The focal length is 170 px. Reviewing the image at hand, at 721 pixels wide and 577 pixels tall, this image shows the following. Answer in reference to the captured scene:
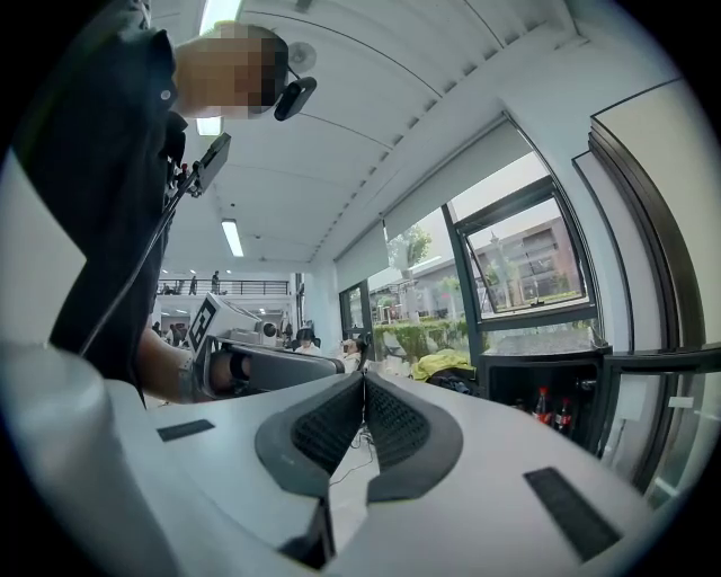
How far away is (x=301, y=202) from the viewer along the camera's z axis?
2185 mm

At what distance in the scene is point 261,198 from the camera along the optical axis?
6.401 feet

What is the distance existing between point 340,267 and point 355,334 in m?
1.316

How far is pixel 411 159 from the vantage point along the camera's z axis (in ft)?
4.542

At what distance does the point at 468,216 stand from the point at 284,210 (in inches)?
93.10

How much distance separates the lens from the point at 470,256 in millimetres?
1296

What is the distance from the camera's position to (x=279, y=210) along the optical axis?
2249 mm

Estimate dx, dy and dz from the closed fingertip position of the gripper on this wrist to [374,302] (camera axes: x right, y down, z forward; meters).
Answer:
(0.187, 0.175, 2.497)

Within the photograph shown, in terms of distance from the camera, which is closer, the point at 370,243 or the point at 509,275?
the point at 509,275

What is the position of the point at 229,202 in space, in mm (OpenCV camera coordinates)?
(-1822, -1168, 1825)

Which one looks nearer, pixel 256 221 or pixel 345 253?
pixel 256 221

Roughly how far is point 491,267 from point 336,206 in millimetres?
2165

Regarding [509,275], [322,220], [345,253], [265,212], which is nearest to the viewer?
[509,275]

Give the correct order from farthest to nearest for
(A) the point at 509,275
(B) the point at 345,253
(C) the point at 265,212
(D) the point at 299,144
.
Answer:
(B) the point at 345,253 > (C) the point at 265,212 > (D) the point at 299,144 > (A) the point at 509,275

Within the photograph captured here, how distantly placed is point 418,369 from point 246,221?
309.6cm

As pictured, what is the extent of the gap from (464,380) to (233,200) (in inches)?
127.44

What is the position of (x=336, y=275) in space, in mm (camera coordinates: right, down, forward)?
(-564, -260, 3566)

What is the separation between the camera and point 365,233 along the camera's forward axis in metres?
2.587

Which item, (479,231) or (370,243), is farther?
(370,243)

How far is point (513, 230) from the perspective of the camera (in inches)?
40.40

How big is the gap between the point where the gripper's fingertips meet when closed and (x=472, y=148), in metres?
1.861

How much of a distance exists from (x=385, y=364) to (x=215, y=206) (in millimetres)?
3120

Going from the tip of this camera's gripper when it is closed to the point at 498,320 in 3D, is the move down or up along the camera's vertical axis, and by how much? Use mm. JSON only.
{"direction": "down", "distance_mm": 193}

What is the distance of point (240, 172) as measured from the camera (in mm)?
1462

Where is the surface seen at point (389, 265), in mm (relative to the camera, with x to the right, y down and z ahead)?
(326, -278, 2079)

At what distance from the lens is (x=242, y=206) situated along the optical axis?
1980 mm

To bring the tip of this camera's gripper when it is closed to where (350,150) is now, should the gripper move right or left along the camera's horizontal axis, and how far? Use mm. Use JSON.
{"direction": "left", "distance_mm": 119}
